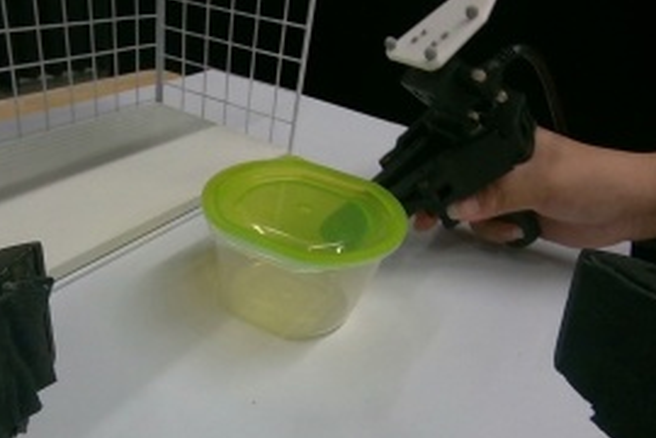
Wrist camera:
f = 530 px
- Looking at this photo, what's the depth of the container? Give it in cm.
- 30.9 centimetres
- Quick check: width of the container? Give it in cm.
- 8.5 centimetres
